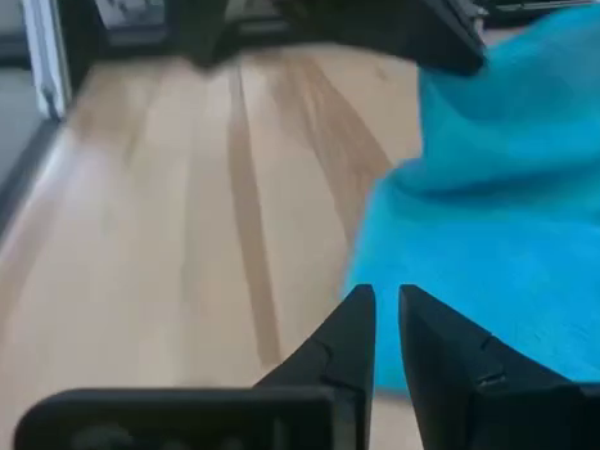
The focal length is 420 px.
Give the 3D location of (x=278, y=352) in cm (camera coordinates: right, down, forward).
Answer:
(-0.9, 5.4, 17.7)

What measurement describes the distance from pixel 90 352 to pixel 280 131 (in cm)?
19.7

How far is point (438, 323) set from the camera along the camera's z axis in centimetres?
7.7

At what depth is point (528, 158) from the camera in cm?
20.4

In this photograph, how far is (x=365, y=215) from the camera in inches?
9.28

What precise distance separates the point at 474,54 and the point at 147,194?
202 millimetres

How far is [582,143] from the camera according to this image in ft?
0.650

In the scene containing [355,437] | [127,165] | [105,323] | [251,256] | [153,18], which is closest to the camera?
[355,437]

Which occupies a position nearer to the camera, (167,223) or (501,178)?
(501,178)

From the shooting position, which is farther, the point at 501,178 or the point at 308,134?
the point at 308,134

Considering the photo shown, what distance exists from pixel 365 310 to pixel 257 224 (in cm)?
16.0

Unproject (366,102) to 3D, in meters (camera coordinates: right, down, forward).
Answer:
(0.057, -0.103, 0.346)

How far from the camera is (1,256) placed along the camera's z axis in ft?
0.775

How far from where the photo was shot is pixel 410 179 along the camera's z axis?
23.9 centimetres

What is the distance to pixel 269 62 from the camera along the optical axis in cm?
42.7

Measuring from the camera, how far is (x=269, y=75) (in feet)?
1.316

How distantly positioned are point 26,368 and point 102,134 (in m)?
0.199

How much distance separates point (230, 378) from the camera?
0.171 metres

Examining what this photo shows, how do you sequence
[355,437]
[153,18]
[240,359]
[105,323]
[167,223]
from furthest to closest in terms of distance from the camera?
[153,18] → [167,223] → [105,323] → [240,359] → [355,437]

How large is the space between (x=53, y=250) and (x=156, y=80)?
0.225m

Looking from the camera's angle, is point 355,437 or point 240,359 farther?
point 240,359

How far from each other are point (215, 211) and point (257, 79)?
192mm

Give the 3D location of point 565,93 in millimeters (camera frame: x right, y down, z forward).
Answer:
(129, -64, 188)
